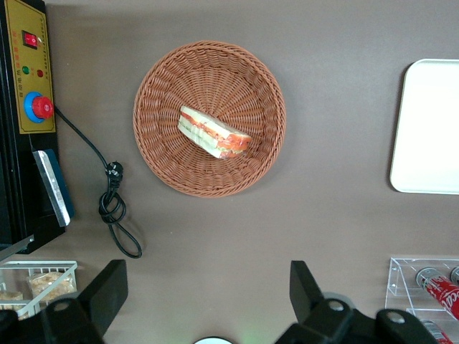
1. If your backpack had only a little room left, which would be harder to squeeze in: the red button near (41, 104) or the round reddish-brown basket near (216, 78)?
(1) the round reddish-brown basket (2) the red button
(1) the round reddish-brown basket
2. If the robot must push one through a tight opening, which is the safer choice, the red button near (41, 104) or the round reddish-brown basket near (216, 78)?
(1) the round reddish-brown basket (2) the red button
(2) the red button
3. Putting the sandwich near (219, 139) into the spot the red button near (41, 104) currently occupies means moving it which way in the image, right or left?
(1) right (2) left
(2) left
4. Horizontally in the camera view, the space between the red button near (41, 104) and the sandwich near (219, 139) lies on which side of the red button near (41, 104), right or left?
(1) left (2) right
(2) right
